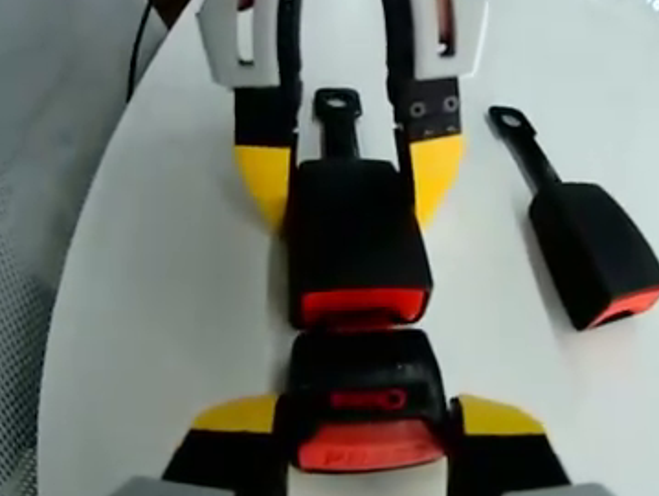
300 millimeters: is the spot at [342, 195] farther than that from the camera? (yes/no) no
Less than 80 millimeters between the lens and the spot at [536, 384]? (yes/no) no
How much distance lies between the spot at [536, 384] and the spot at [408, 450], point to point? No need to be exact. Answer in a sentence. They're about 67 millimeters apart.
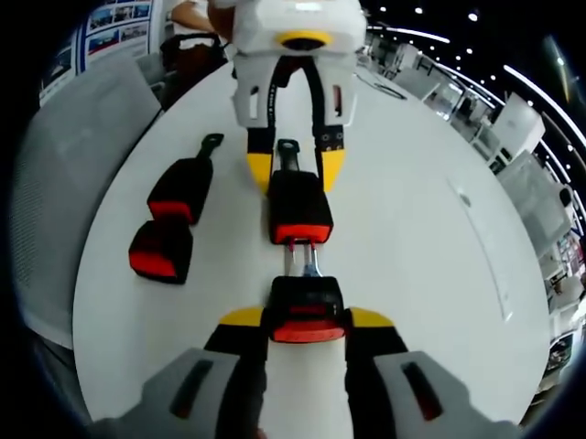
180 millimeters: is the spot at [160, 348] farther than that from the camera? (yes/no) no
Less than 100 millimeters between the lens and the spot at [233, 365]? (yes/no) yes
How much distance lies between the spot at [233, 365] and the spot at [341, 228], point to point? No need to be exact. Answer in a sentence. They're about 156 millimeters apart.
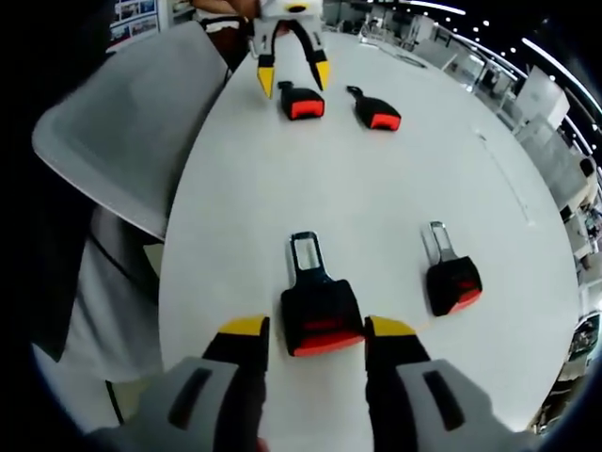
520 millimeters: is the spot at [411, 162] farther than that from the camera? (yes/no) no
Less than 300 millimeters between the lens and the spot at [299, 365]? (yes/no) yes
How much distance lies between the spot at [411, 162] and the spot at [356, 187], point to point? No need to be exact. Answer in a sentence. They're about 98 millimeters apart.
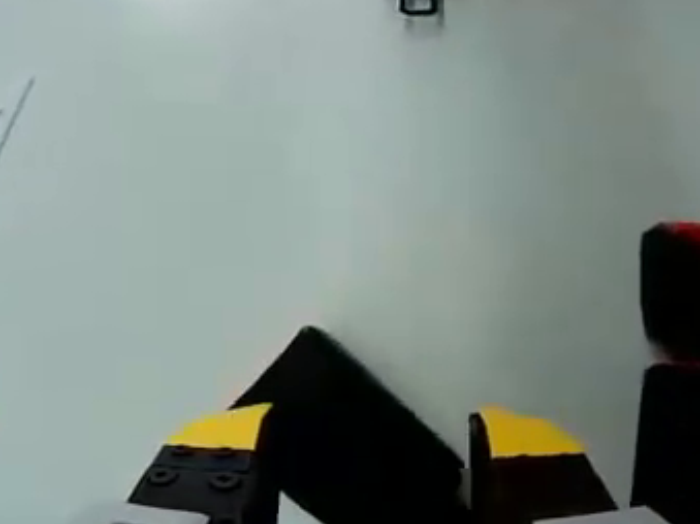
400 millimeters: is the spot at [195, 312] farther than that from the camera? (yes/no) no
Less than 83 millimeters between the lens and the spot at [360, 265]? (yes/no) no
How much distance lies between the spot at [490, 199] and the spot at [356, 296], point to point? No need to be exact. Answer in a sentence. They're about 69 millimeters apart.
